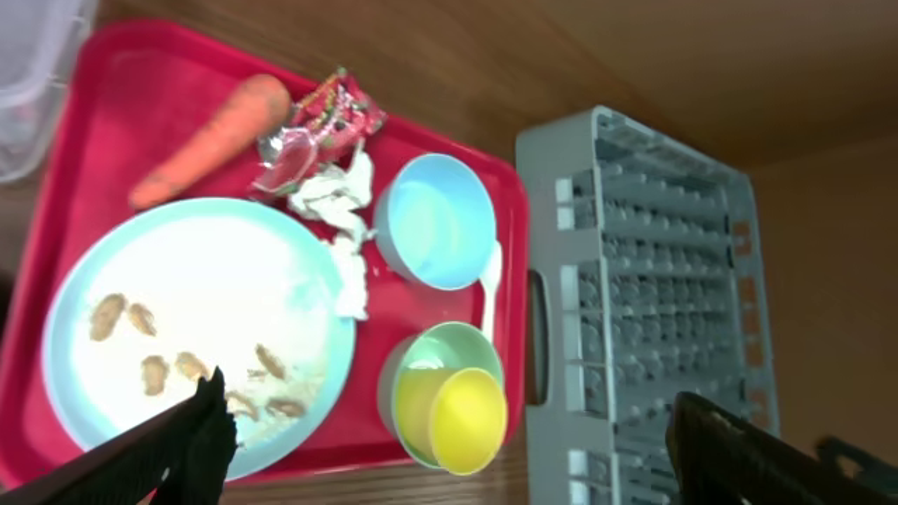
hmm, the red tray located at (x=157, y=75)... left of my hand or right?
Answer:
Left.
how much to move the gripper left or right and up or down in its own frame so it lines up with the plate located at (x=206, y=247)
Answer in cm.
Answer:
Left by 16.5 cm, down by 6.0 cm.
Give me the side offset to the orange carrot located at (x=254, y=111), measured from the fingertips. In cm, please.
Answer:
Left by 13.6 cm.
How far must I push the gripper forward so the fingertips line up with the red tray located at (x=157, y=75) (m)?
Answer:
0.261 m.
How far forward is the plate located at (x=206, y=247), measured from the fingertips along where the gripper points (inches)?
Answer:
8.2 in.
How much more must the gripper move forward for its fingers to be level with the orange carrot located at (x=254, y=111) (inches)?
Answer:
10.1 in.
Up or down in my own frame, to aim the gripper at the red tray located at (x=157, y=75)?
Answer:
Up.
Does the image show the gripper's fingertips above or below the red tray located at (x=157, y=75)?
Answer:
Below.
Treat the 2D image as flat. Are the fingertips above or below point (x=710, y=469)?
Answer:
Above.
